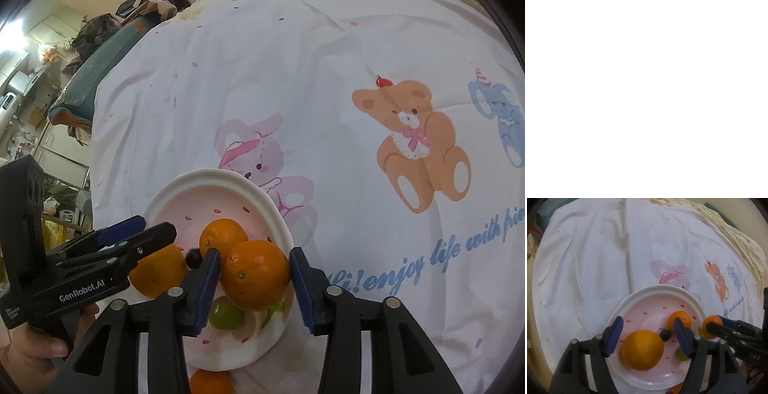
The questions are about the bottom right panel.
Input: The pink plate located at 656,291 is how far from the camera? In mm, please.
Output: The camera is 159mm from the pink plate located at 656,291.
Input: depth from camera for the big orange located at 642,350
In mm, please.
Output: Looks like 96mm.
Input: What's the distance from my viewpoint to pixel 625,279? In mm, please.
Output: It's roughly 164mm from the lens.
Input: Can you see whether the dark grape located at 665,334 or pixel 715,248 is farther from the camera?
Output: I think pixel 715,248.
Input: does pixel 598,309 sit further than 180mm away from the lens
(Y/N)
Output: N
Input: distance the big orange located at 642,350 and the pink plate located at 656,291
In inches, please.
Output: My estimate is 3.8in.
